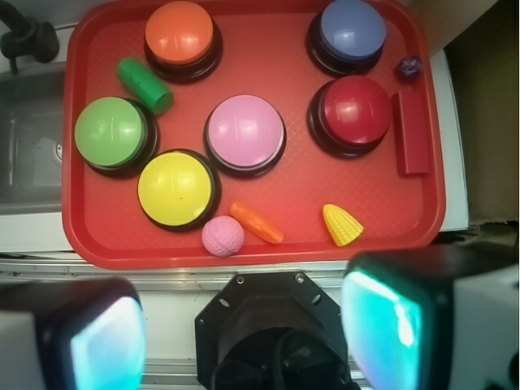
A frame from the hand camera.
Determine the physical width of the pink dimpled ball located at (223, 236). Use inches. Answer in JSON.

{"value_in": 1.6}

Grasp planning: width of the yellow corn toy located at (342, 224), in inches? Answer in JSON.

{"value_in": 1.1}

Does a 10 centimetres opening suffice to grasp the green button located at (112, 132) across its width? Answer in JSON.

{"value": true}

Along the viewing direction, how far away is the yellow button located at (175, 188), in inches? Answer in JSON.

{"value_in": 9.7}

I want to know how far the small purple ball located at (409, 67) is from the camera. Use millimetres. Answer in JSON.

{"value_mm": 279}

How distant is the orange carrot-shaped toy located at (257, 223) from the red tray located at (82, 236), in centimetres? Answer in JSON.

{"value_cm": 18.5}

